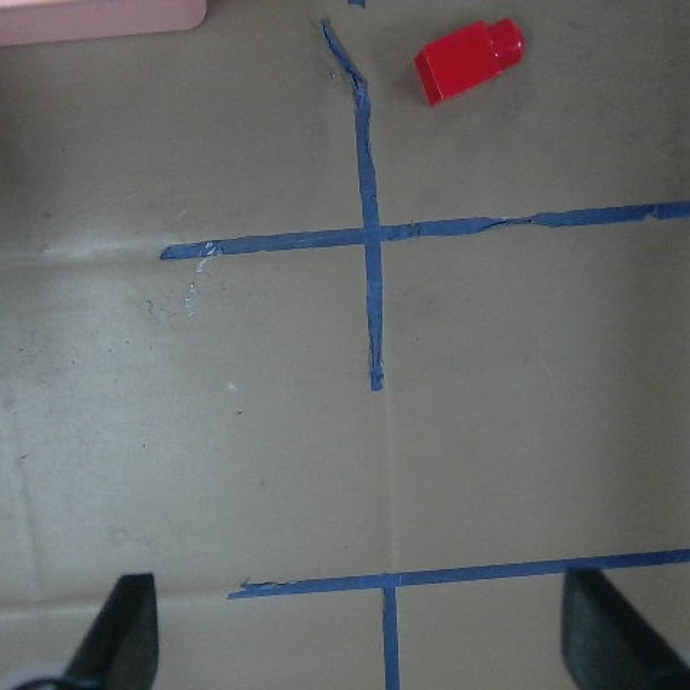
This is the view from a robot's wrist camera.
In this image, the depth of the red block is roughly 373 millimeters.
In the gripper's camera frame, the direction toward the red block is up.
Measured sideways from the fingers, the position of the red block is 79 millimeters right.
